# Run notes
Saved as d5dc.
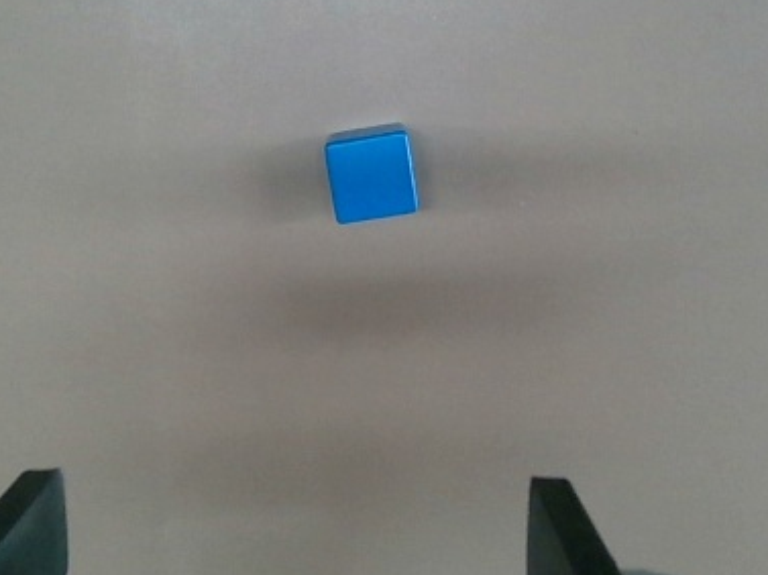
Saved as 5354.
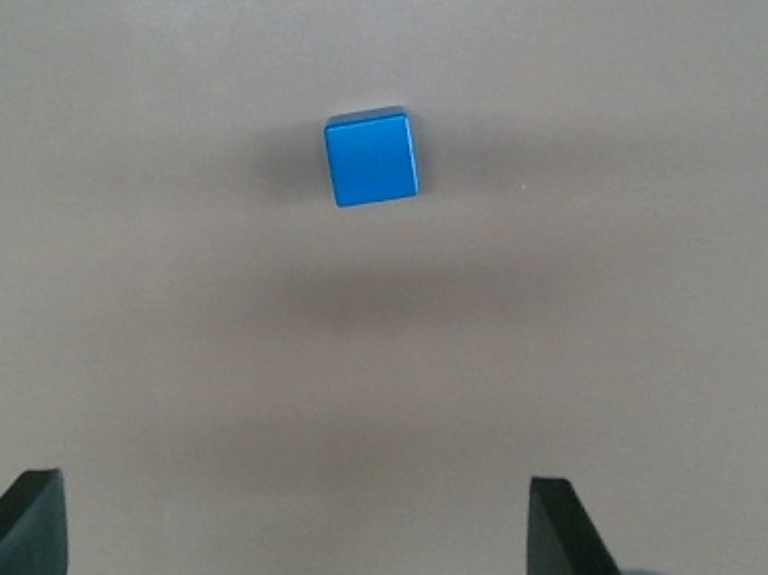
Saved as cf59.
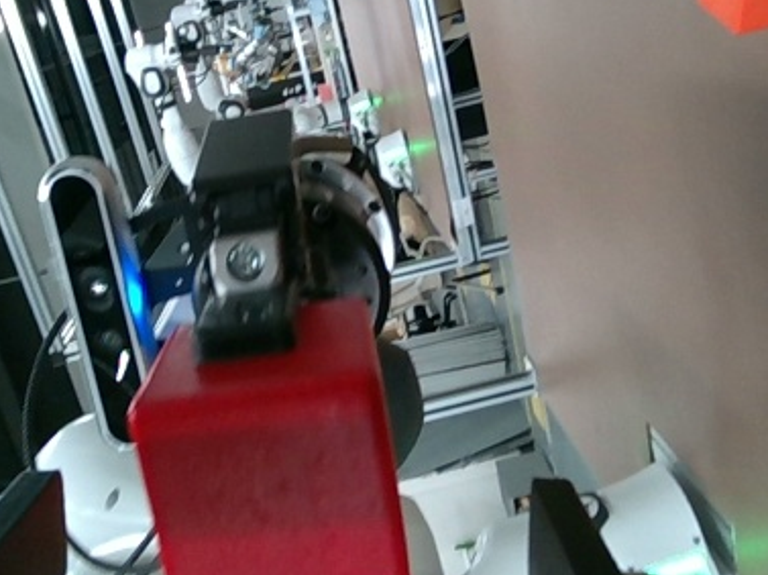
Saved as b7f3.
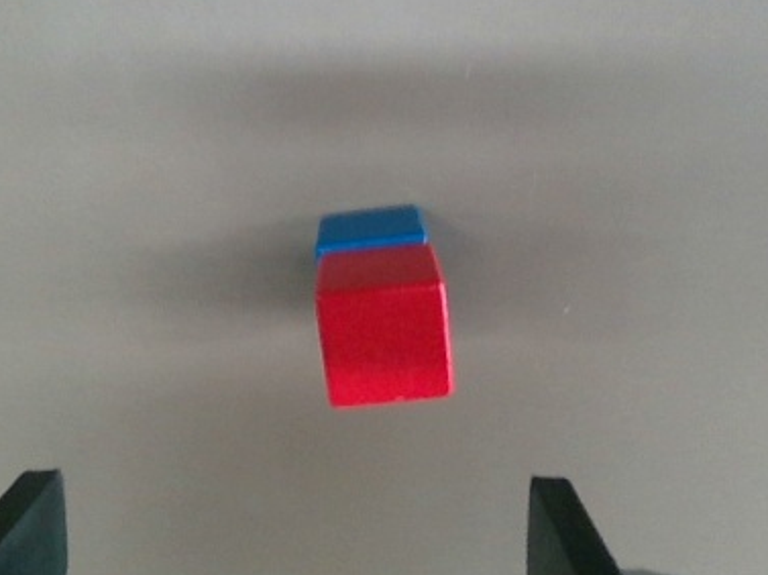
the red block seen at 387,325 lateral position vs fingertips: Right: 2.4 centimetres
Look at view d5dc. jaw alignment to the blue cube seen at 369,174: Right: 2.2 centimetres and up: 4.3 centimetres
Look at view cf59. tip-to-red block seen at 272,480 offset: Left: 0.5 centimetres, up: 1.0 centimetres and back: 1.6 centimetres
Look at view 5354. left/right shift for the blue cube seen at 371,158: Right: 2.3 centimetres
